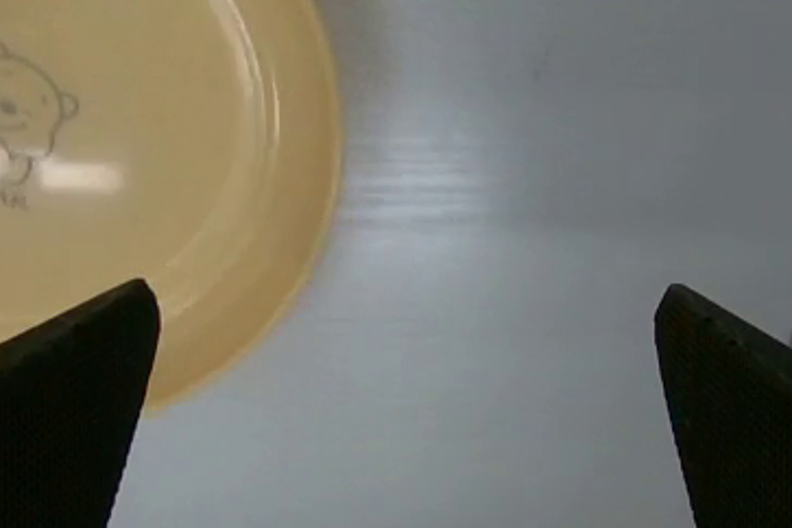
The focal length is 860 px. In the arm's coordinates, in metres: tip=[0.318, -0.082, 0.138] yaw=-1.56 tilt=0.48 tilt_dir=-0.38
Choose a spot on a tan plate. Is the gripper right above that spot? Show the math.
Tan plate: at (29, 77)
Where the gripper would land: (346, 100)
Error right in the image ≈ -0.088 m
Error up in the image ≈ 0.008 m
Image right, in the arm's axes = (cos(yaw), sin(yaw)) = (cos(-1.56), sin(-1.56)) = (0.011, -1.000)
Image up, in the arm's axes = (-sin(yaw), cos(yaw)) = (1.000, 0.011)
Move = error right × image right + error up × image up = -0.088 × (0.011, -1.000) + 0.008 × (1.000, 0.011) = (0.007, 0.088) m
Goal = tip + move = (0.318, -0.082) + (0.007, 0.088) = (0.325, 0.006) m
Distance to move = √(0.007² + 0.088²) = 0.088 m
Lined up (within 0.02 m)? 0.088 ≥ 0.02, so no
